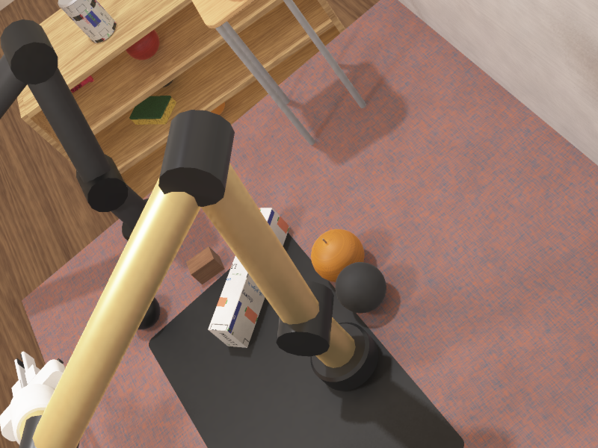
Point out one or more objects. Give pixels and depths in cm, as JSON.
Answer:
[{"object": "block", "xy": [205, 265], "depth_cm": 150.0}]

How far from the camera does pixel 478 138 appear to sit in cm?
141.3

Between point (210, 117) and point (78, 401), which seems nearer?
point (210, 117)

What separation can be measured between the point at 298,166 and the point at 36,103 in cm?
86.9

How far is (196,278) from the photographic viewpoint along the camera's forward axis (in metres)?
1.512

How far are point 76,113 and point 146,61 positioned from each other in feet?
2.962

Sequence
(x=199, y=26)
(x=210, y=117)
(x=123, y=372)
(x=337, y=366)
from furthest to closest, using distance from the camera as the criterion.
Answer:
(x=199, y=26) → (x=123, y=372) → (x=337, y=366) → (x=210, y=117)

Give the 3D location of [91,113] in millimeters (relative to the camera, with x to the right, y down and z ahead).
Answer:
(-471, -250, 2311)

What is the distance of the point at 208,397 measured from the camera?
1399 millimetres

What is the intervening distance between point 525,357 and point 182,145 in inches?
19.84

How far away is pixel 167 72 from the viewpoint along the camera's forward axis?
225.1 centimetres

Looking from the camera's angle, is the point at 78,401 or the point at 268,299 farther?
the point at 268,299

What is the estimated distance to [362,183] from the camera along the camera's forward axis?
4.840ft

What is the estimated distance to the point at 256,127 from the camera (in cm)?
165.8

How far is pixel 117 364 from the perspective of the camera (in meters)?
1.069

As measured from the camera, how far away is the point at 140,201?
158.5 cm

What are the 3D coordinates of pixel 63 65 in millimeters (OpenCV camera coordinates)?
(-514, -347, 2225)

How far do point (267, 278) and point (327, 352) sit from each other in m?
0.182
